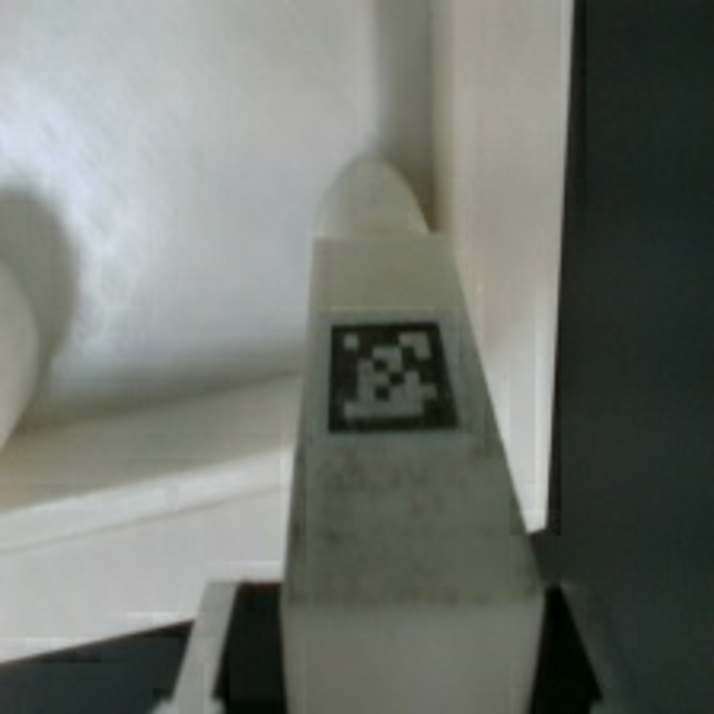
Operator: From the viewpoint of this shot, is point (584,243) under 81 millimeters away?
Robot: no
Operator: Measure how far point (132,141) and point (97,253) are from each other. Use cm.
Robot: Roughly 2.2 centimeters in a straight line.
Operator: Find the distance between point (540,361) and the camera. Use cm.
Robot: 13.2 centimeters, roughly.
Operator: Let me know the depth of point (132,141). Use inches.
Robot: 5.4 inches or so.
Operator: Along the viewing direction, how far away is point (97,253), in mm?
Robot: The camera is 145 millimeters from point (97,253).
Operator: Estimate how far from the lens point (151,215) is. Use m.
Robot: Somewhere near 0.143 meters.
